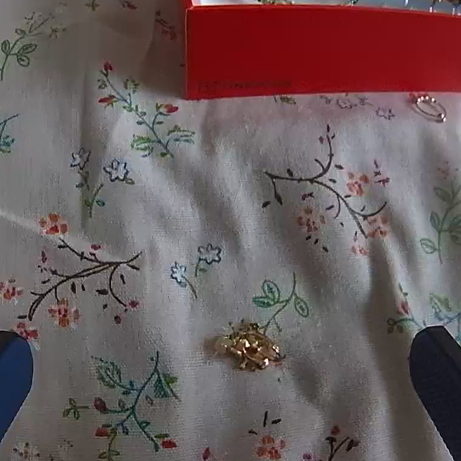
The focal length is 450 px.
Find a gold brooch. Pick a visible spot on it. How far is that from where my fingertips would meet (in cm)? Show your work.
Where the fingertips would meet: pixel (223, 312), depth: about 13.1 cm
Gold brooch: pixel (251, 345), depth: about 15.8 cm
Forward = object depth - fingertip depth = 15.8 - 13.1 = 2.7 cm
Right of the fingertips: about 1.0 cm
Down from the fingertips: about 2.0 cm
Total distance = sqrt(forward^2 + right^2 + down^2) = sqrt(2.7^2 + 1.0^2 + 2.0^2) = 3.5 cm
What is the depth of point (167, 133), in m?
0.185
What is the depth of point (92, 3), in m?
0.206
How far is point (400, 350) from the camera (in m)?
0.157
